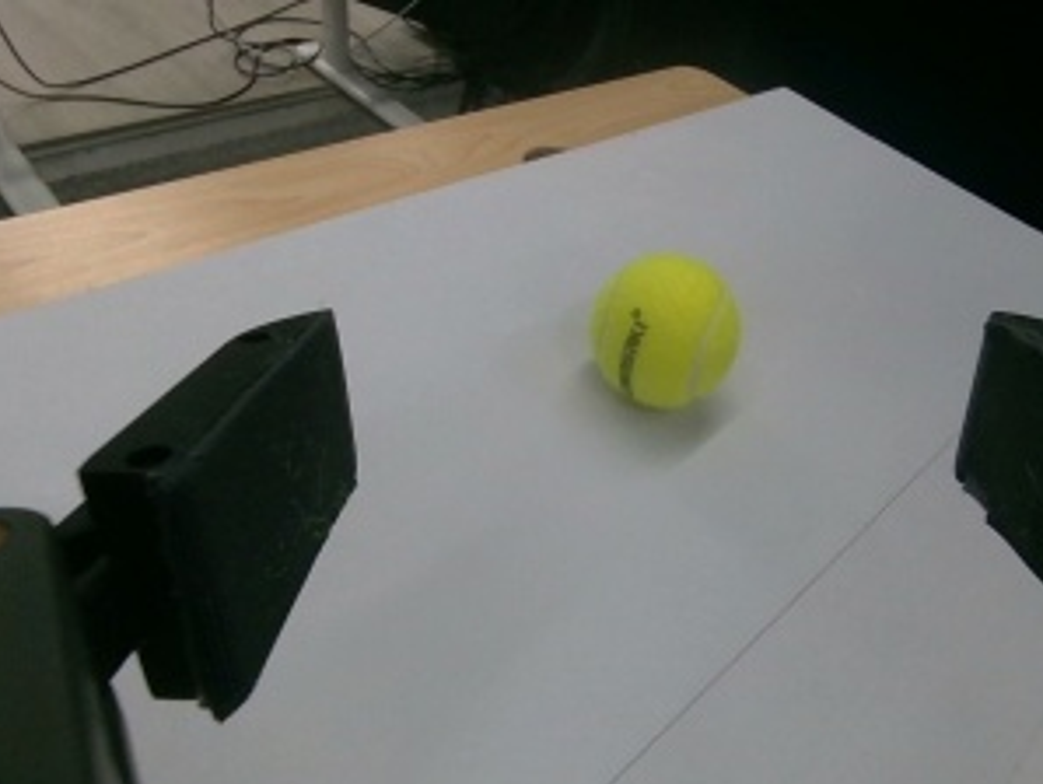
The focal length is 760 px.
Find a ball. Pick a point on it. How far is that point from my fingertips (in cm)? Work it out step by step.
Where the fingertips would meet: at (642, 387), depth ~ 10.8 cm
Ball: at (666, 327), depth ~ 30.8 cm
Forward = object depth - fingertip depth = 30.8 - 10.8 = 20.0 cm
Right of the fingertips ~ 1.9 cm
Down from the fingertips ~ -3.3 cm
Total distance = sqrt(forward**2 + right**2 + down**2) = sqrt(20.0**2 + 1.9**2 + (-3.3)**2) = 20.4 cm
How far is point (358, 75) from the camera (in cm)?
199.7
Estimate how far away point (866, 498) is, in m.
0.34
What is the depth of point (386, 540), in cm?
27.3
